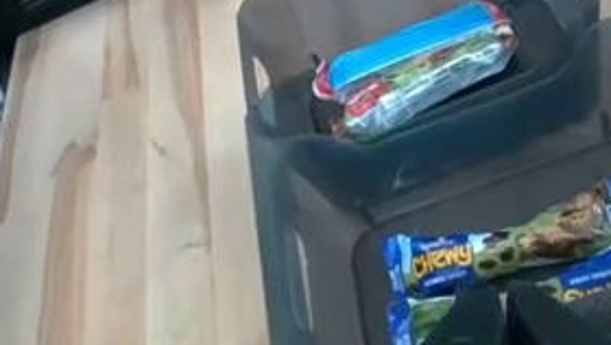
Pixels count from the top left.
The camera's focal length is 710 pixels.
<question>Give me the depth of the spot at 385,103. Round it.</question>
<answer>about 44 cm</answer>
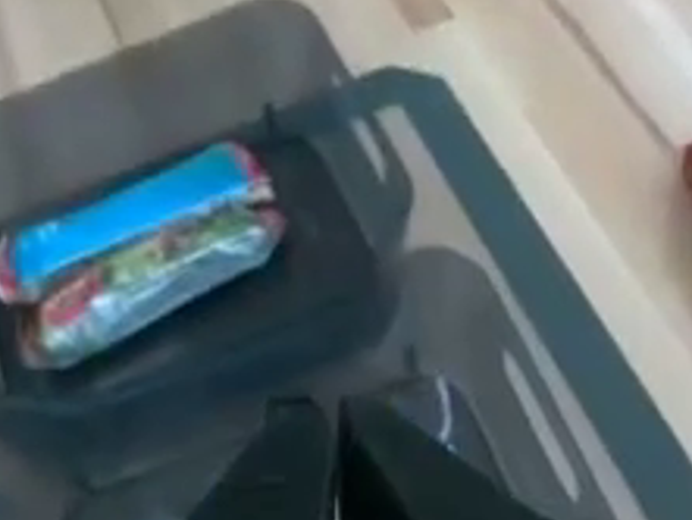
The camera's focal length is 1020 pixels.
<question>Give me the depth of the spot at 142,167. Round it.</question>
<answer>about 49 cm</answer>
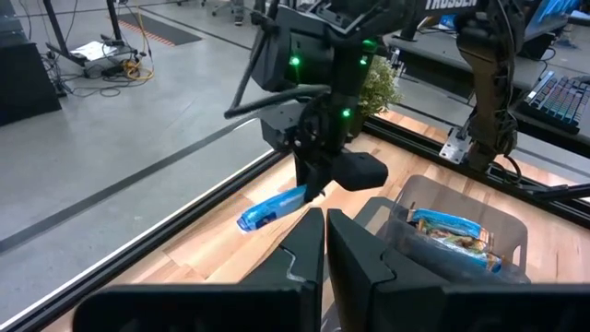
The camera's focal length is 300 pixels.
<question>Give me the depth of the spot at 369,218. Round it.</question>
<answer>about 56 cm</answer>
